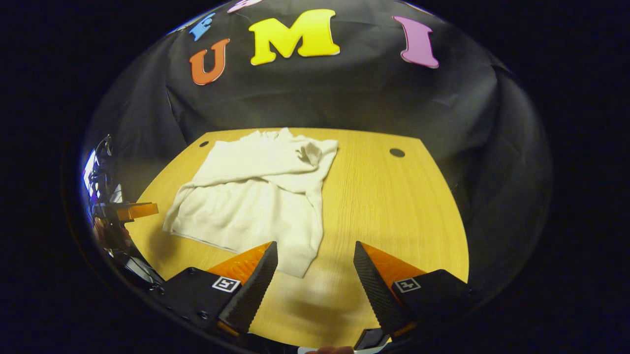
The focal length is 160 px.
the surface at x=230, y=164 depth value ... 464 mm
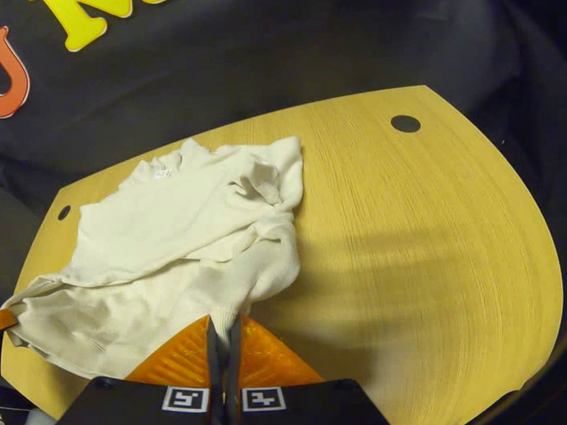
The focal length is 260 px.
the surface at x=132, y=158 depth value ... 593 mm
